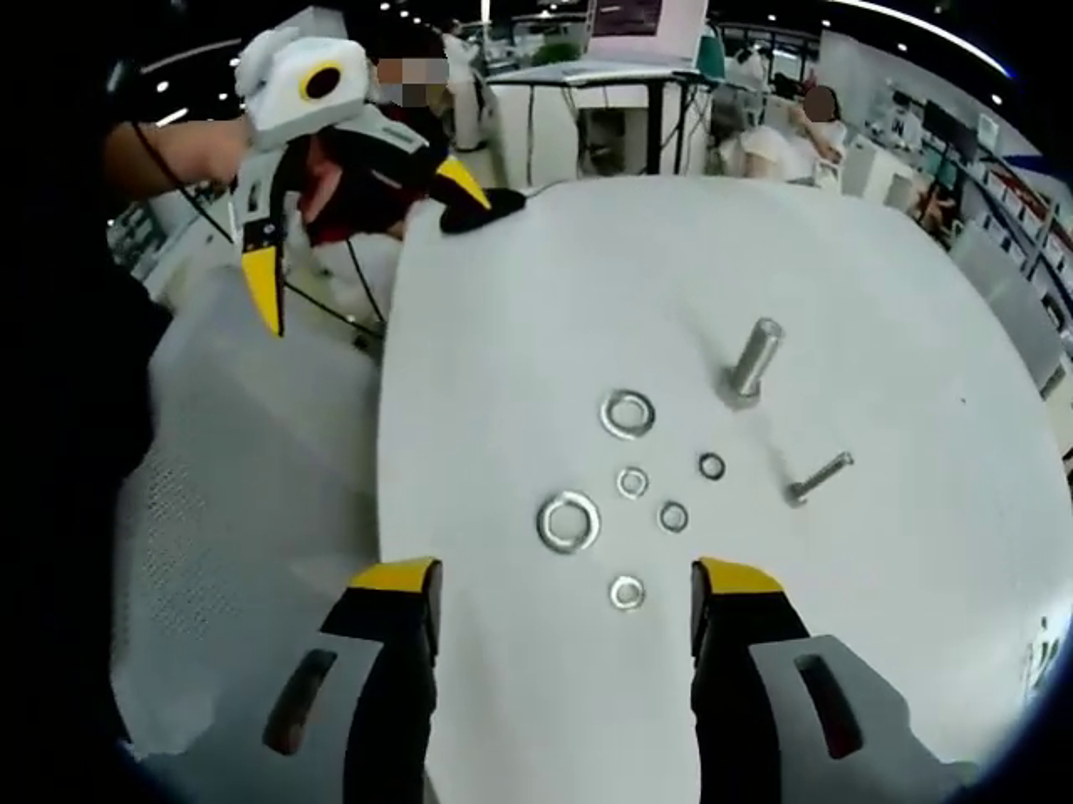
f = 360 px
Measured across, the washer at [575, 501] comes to 3.4 cm.
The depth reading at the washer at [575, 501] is 19.6 cm.
